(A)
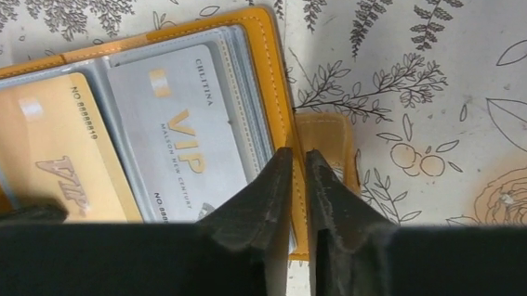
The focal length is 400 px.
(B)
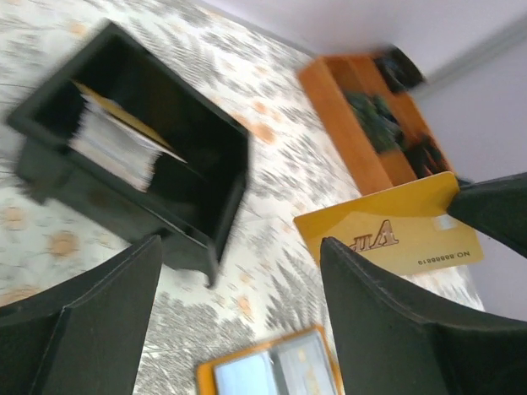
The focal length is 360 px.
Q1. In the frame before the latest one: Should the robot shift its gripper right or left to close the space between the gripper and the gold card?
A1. Left.

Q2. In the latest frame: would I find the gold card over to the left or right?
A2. Right.

